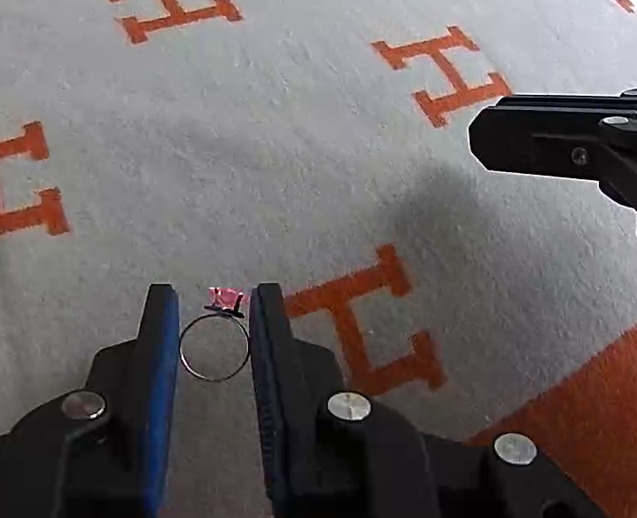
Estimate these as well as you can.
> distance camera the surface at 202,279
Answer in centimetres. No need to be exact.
Estimated at 15 cm.
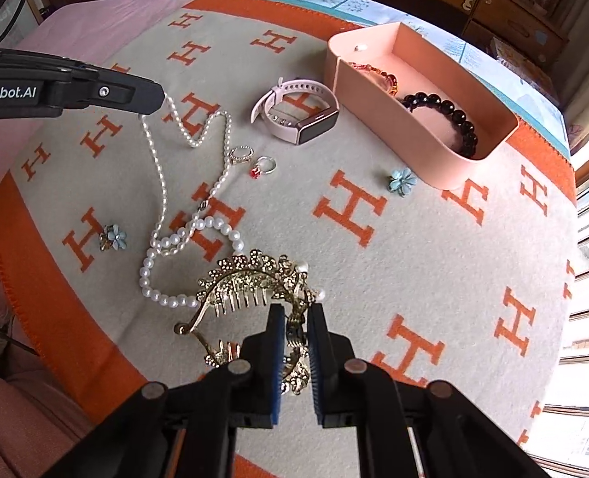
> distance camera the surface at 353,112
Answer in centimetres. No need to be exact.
Estimated at 24 cm.
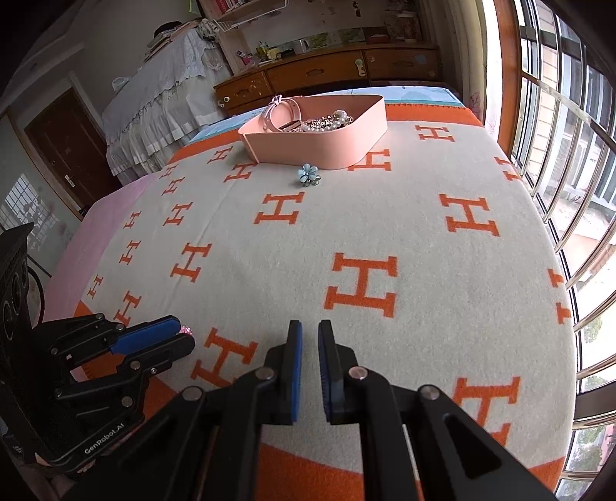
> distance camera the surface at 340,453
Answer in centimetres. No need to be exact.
Estimated at 10 cm.
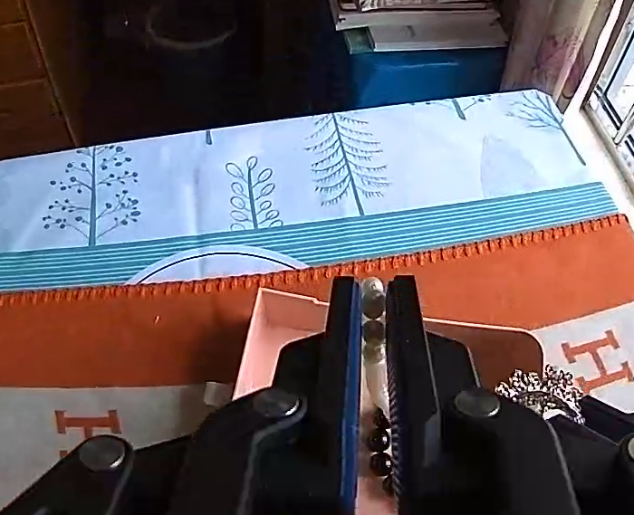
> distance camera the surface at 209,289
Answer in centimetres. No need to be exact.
Estimated at 39 cm.
